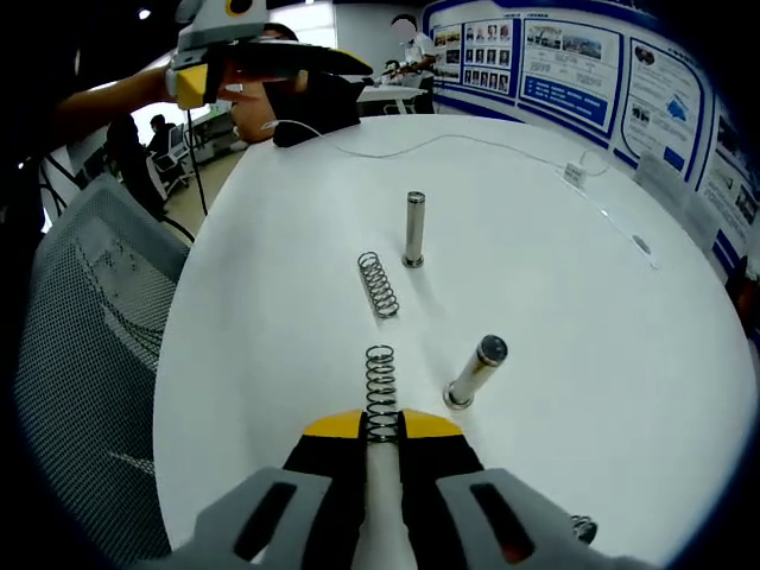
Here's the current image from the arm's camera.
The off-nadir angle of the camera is 42°.
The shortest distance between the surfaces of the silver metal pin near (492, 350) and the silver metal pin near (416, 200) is 3.8 in.
